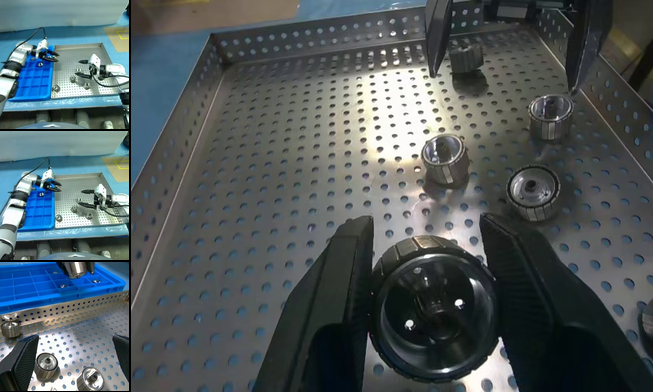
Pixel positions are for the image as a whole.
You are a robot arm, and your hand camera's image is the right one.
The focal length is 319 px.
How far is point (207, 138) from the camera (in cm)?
33.2
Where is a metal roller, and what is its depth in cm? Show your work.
Location: (434, 307)
Edges: (373, 308), (497, 308)
Apparent span = 497 − 373 = 124 px
True span ≈ 3.3 cm
Depth = focal length × true span ÷ apparent span = 319 × 3.3 ÷ 124 = 8.5 cm
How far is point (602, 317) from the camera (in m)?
0.06
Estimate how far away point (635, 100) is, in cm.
25.7
